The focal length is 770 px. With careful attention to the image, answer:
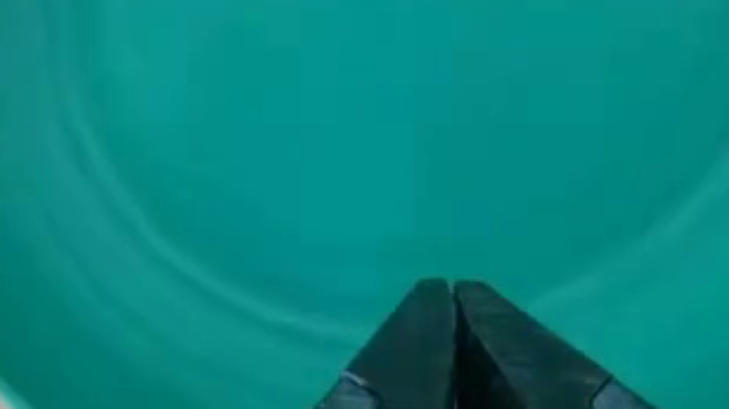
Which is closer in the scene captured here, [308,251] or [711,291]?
[711,291]

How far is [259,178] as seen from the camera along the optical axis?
18.1cm

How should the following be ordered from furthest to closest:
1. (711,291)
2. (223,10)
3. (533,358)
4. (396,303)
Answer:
(223,10), (396,303), (711,291), (533,358)

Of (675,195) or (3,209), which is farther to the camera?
(3,209)

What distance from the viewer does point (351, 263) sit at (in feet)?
0.560

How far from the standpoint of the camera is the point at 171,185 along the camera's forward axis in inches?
7.34

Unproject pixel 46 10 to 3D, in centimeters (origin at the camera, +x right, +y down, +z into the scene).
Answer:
(-8.2, -5.0, 19.8)

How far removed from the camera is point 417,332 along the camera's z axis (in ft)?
0.282

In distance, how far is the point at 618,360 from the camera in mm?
146

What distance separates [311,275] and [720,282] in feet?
0.278

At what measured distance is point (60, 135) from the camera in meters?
0.192

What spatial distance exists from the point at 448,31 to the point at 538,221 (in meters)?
0.047

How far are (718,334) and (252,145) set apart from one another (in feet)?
0.354

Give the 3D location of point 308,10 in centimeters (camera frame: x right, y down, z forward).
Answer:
(-1.3, -4.6, 18.2)

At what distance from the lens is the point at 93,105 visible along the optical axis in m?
0.194

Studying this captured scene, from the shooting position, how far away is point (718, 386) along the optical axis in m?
0.135

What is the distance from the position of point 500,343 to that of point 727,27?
0.101 metres

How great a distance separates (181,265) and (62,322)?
1.13 inches

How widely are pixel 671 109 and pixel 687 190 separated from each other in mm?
17

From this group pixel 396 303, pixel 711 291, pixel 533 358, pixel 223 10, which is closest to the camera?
pixel 533 358

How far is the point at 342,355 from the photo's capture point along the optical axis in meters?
0.168

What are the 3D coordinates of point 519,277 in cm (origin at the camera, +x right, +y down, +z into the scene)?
(3.2, 1.5, 15.8)

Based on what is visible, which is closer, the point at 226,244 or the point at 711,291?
the point at 711,291
